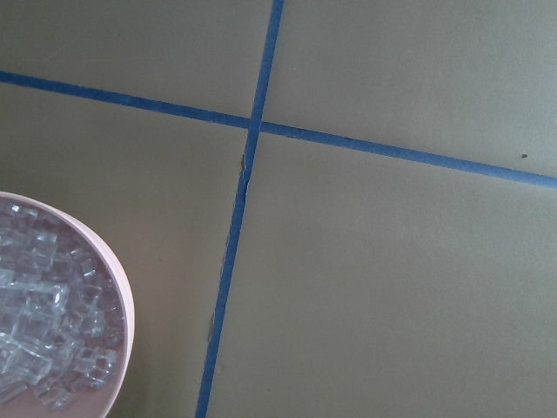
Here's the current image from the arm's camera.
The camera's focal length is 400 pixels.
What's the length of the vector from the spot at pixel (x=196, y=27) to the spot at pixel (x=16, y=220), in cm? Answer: 22.5
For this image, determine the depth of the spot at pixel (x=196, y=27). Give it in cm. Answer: 37.3
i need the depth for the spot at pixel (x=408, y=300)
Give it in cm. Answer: 38.6
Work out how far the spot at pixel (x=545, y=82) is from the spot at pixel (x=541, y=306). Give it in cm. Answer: 21.9
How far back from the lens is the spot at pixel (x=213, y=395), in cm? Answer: 37.9
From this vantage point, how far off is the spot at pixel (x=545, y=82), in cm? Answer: 38.9
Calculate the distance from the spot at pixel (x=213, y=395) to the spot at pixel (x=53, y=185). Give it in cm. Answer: 24.5
